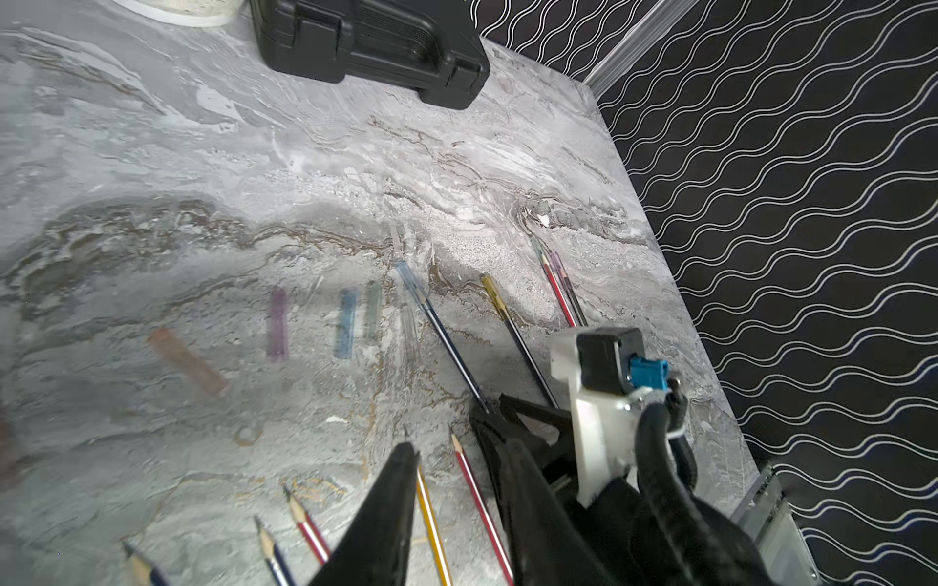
Along the tool's pointing axis, how far past the tip is the black case at pixel column 371, row 45? A rough figure will do. Answer in a sentence.
The axial distance from the jaws to the black case at pixel column 371, row 45 is 30 cm.
Where do I need to move, side to side and up and down, to be pointing at the black case at pixel column 371, row 45? A rough figure will do. Answer in a sentence.
To line the gripper up with the black case at pixel column 371, row 45, it should move 8 cm to the left and 13 cm up.
